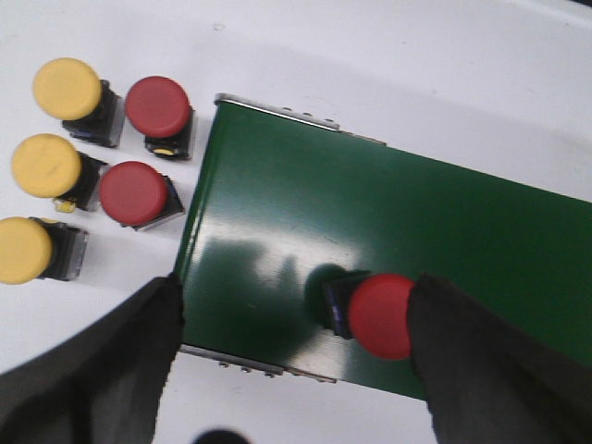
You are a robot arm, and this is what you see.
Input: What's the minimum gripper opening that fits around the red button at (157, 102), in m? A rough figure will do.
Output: Something like 0.04 m.
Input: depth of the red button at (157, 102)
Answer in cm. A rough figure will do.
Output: The depth is 27 cm.
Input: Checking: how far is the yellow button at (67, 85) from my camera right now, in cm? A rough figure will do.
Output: Its depth is about 27 cm.
